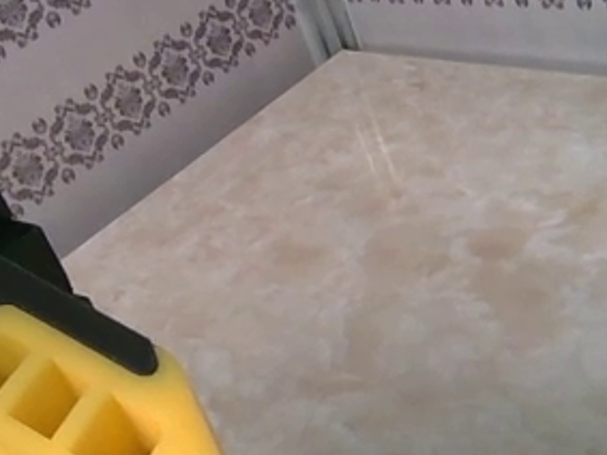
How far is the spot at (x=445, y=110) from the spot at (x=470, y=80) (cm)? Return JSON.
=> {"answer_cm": 4.7}
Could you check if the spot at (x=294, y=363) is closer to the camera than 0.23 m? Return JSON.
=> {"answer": false}
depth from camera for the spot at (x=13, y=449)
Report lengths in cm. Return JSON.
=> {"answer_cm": 11.1}
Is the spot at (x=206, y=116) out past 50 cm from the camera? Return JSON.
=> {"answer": true}
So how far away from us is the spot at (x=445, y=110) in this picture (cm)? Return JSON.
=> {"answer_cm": 72.3}
